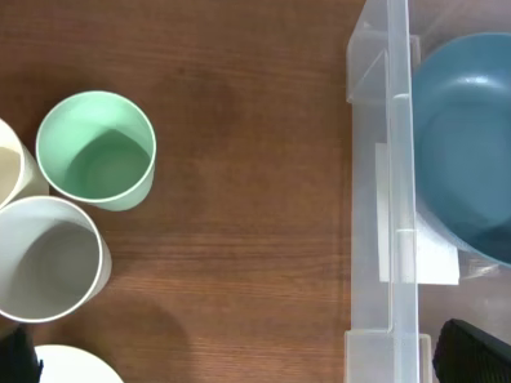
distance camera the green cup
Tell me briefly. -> The depth of the green cup is 333 mm.
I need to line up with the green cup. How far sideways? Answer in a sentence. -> The sideways correction needed to align the end effector with the green cup is 116 mm left.
